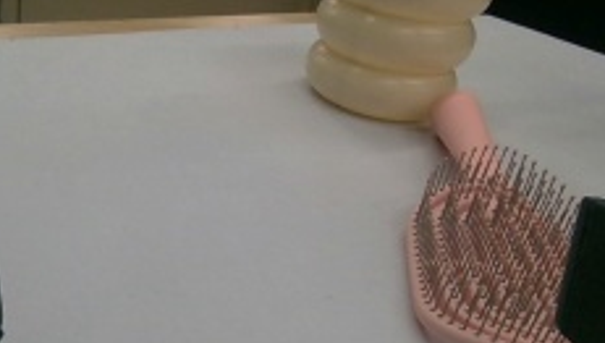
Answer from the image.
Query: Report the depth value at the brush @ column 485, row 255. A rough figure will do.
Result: 24 cm.
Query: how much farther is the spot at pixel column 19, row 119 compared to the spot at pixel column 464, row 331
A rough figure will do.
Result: 9 cm.
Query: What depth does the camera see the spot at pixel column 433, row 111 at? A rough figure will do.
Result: 38 cm.
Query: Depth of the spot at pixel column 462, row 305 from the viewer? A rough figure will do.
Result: 21 cm.
